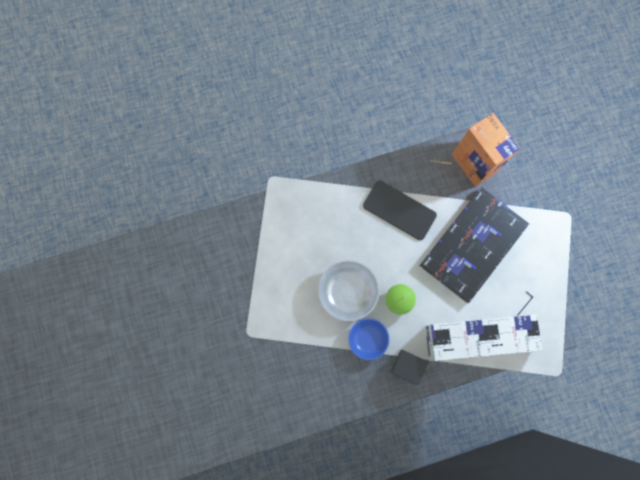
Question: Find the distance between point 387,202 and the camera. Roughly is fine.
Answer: about 5 ft

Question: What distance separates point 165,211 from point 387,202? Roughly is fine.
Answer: about 3 ft

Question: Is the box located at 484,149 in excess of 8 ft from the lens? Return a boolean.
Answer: false

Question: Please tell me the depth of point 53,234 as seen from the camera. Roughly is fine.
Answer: about 7 ft

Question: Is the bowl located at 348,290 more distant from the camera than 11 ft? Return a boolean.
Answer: false

